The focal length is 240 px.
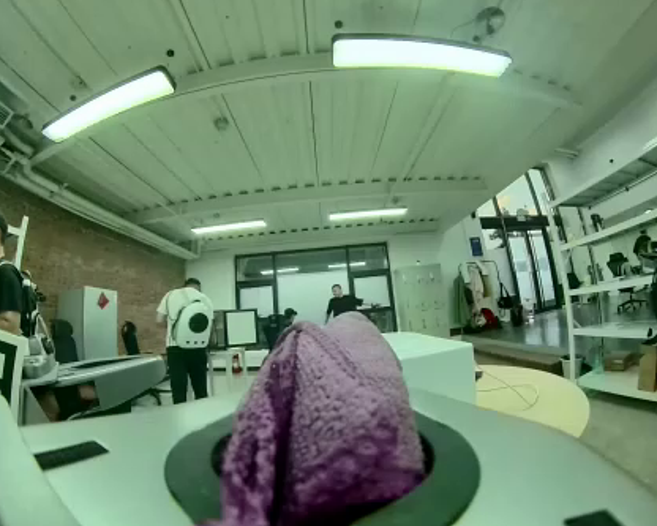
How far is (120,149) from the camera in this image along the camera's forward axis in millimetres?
1956

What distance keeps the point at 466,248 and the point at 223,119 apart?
17.766 ft

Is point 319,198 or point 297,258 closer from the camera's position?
point 319,198

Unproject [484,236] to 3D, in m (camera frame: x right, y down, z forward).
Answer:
(3.626, -0.621, 4.975)

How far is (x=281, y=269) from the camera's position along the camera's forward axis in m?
5.29

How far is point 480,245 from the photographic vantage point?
194.57 inches

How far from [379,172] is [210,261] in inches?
162.45

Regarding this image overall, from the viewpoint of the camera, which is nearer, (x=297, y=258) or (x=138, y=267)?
(x=138, y=267)

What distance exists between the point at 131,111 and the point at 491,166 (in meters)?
4.31

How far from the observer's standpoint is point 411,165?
293.0cm

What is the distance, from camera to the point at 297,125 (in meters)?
2.15

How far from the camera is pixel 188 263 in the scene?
5084 mm

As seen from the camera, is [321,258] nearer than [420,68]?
No

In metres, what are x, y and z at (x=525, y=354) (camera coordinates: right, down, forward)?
(2.938, 1.375, 2.846)

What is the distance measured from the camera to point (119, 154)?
79.17 inches

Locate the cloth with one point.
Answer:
[326,432]

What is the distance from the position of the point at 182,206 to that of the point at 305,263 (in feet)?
9.30

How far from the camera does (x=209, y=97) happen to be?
164.6 cm
